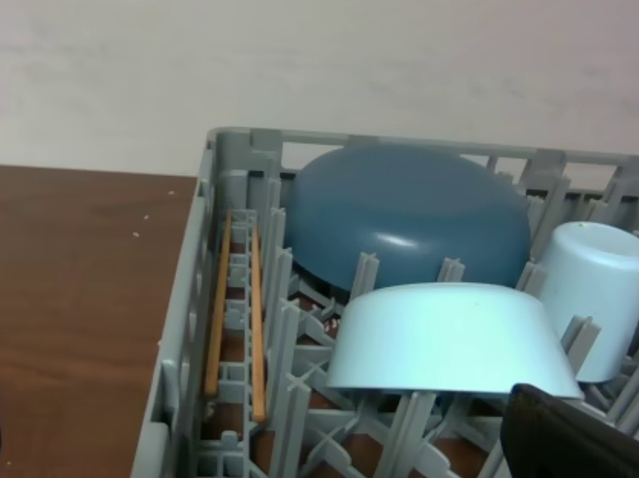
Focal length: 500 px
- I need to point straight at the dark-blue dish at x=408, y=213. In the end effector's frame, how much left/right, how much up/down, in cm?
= right: 10.6 and down: 4.8
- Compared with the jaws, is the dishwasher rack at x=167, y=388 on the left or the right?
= left
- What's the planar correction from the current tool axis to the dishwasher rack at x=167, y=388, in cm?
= left: 3.3 and down: 6.1
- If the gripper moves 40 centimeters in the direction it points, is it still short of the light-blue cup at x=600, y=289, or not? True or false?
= false
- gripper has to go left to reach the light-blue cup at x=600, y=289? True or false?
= false
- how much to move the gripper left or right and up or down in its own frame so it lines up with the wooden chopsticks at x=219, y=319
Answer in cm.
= left: 2.4 and down: 12.1
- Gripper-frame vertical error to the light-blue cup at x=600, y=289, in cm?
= down: 7.6
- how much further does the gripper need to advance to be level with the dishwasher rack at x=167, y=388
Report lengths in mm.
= 84
